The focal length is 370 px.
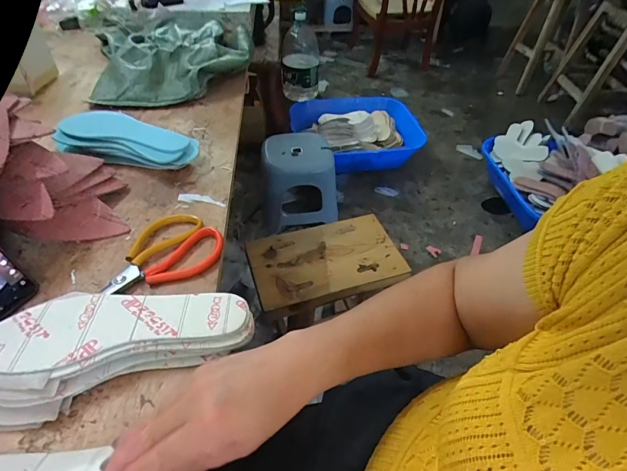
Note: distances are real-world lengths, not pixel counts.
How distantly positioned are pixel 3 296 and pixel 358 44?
2.743 m

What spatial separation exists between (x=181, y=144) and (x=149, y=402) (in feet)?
1.221

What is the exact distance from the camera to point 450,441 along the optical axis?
0.721 ft

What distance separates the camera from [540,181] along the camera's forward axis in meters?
1.449

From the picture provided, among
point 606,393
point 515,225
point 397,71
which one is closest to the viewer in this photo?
point 606,393

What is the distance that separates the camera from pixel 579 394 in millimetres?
176

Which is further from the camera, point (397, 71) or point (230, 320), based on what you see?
point (397, 71)

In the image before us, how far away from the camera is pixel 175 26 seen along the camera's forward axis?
927mm

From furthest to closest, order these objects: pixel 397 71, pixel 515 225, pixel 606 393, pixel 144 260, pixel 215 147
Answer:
1. pixel 397 71
2. pixel 515 225
3. pixel 215 147
4. pixel 144 260
5. pixel 606 393

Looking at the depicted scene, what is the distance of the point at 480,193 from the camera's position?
1.692m

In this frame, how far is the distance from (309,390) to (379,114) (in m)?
1.694

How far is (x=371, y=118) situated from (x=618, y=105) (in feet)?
4.925

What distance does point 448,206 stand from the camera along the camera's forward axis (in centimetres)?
163.8

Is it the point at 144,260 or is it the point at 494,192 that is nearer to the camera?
the point at 144,260

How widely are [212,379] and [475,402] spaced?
0.175 metres

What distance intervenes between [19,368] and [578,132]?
237.6 centimetres

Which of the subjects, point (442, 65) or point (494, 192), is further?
point (442, 65)

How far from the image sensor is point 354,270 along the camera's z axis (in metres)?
0.790

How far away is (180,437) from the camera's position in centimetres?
24.9

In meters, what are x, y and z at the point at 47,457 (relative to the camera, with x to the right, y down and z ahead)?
(-0.212, 0.177, 0.296)

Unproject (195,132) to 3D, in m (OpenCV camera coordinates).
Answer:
(-0.213, -0.185, 0.668)

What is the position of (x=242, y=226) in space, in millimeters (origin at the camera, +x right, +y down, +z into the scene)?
(-283, -37, 1479)

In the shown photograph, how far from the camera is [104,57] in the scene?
88.4cm
